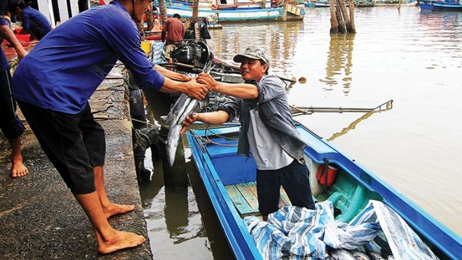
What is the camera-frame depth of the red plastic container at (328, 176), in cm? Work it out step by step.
Edge pixels: (329, 165), (328, 186)
True span across the line of sight ≈ 28.3 cm
Span in the image = √((329 - 328)² + (186 - 165)²) = 21 px
Focal length ≈ 360 px
Distance = focal length × true span / span in the image = 360 × 28.3 / 21 = 485.1 cm
